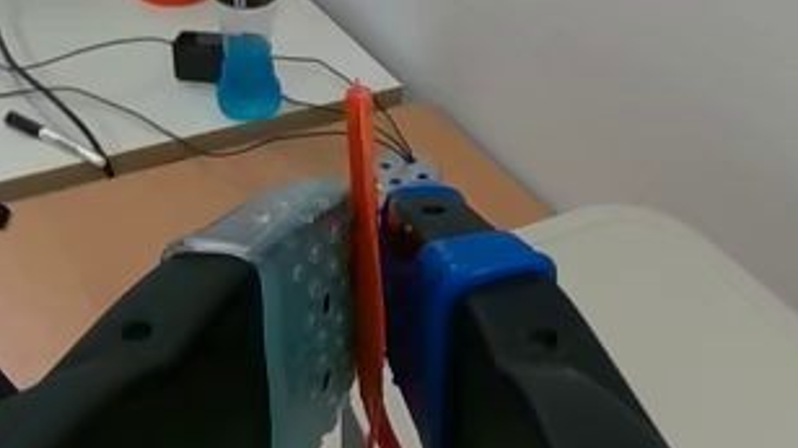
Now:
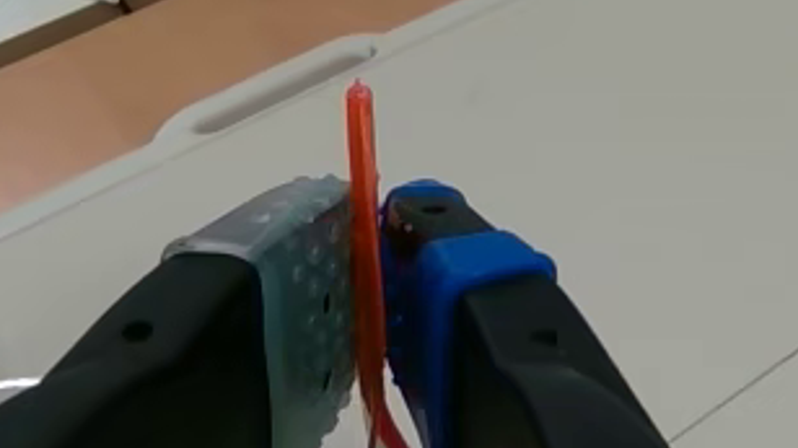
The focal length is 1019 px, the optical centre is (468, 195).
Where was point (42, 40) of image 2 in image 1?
[24, 189]
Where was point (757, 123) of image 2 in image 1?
[694, 417]
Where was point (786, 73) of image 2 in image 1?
[724, 373]
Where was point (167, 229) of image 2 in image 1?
hidden
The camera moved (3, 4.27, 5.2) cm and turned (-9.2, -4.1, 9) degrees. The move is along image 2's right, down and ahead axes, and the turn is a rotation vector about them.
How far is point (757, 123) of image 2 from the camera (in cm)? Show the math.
Match in image 1: (694, 417)
Lens distortion: small
Without the rotation = (694, 417) rotated by (9.2, 4.1, -9) degrees = (786, 210)
Disparity in y = 210 − 123 = 87 px
Pixels from centre = 210 − 195 = 15 px
Depth = (focal length × move down − pixels from centre × move ahead) ÷ disparity = (1019 × 4.27 − 15 × 5.2) ÷ 87 = (4351.13 − 78) ÷ 87 = 4273.13 ÷ 87 = 49.1 cm
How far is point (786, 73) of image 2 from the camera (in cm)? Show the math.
Match in image 1: (724, 373)
Lens distortion: small
Without the rotation = (724, 373) rotated by (9.2, 4.1, -9) degrees = (812, 162)
Disparity in y = 162 − 73 = 89 px
Pixels from centre = 162 − 195 = -33 px
Depth = (focal length × move down − pixels from centre × move ahead) ÷ disparity = (1019 × 4.27 − (-33) × 5.2) ÷ 89 = (4351.13 − (-171.6)) ÷ 89 = 4522.73 ÷ 89 = 50.8 cm
